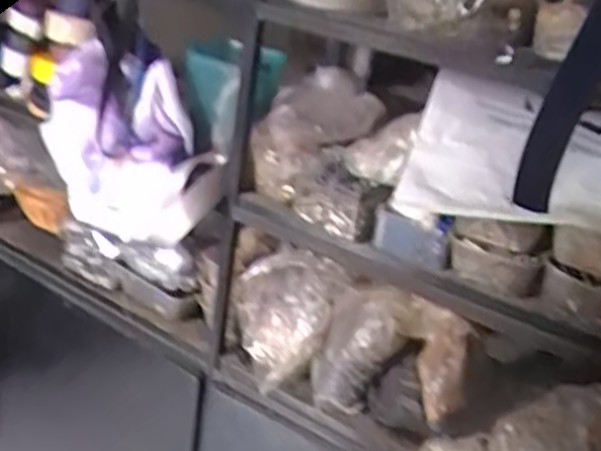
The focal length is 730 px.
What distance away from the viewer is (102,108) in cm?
100.2

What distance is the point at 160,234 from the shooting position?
990 mm

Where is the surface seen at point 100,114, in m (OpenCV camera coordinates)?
(-0.275, -0.153, 0.999)

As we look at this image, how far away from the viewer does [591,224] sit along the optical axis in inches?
27.45

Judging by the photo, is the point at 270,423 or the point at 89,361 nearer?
the point at 270,423

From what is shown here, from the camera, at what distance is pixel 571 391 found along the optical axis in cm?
92.3

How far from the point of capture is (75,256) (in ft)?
4.037

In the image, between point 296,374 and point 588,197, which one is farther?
point 296,374

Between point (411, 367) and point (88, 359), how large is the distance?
1.939 ft

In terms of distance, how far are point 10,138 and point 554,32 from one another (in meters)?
0.914

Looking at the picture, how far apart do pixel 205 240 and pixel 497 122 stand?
54.8cm

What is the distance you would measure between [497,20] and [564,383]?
0.491 m

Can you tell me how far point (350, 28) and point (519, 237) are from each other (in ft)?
0.913

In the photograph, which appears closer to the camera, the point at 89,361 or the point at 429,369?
the point at 429,369

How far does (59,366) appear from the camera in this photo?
1310 mm

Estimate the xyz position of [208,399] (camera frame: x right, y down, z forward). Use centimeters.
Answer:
(-14.2, 26.7, 112.3)

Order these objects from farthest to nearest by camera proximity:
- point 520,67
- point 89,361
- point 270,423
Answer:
point 89,361, point 270,423, point 520,67

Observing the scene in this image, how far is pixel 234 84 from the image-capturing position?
1.022 m

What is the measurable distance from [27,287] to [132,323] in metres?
0.258

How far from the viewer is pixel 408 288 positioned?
91.1cm

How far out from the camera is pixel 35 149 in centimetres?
123.2

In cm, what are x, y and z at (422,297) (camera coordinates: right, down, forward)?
(14.8, 8.7, 89.4)

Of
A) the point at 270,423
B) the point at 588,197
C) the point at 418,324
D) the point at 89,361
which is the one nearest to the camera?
the point at 588,197
